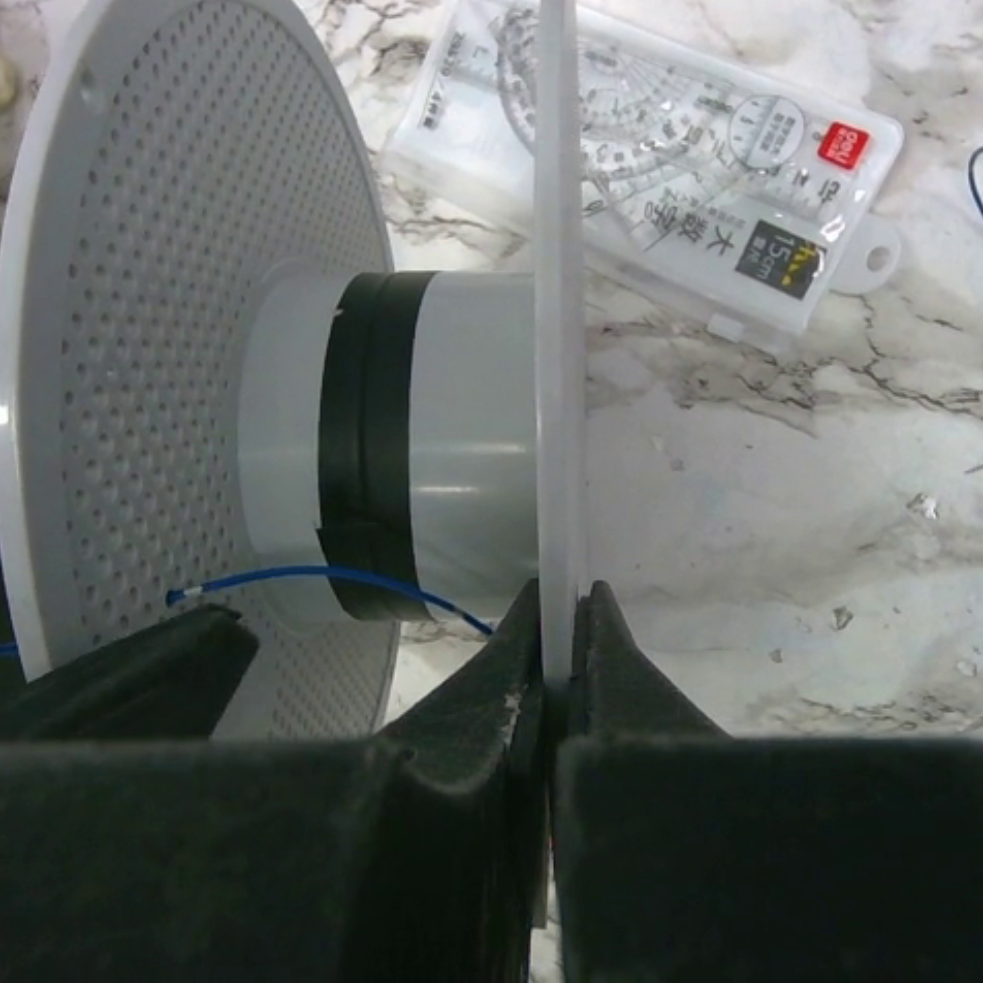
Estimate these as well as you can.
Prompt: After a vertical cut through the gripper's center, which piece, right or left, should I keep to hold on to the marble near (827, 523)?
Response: Right

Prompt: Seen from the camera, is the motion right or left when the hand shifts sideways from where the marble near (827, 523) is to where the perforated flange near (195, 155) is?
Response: Left

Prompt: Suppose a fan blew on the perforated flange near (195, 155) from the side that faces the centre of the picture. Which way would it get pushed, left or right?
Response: Left

